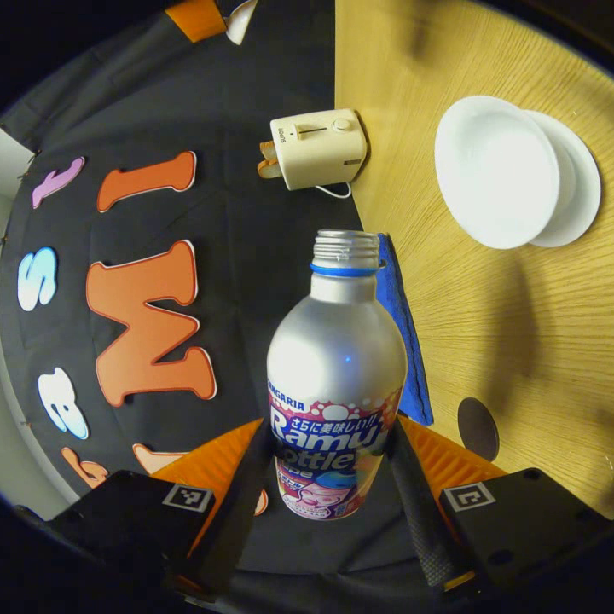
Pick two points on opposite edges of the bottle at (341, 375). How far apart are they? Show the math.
Physical size ≈ 5.2 cm
Opposite edges: (267, 375), (405, 375)
Apparent size = 405 - 267 = 138 px
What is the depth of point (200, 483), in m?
0.073
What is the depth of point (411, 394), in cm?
39.9
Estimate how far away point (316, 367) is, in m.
0.089
